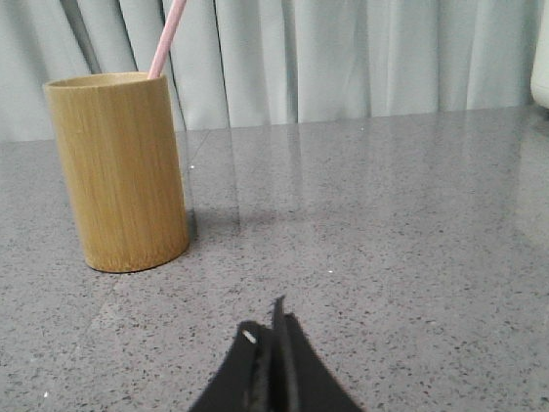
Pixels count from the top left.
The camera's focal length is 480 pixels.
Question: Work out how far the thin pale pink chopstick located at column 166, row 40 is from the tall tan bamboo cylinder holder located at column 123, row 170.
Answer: 9.0 centimetres

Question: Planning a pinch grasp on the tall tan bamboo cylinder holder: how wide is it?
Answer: 7.7 centimetres

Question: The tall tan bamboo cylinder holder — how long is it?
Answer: 14.9 centimetres

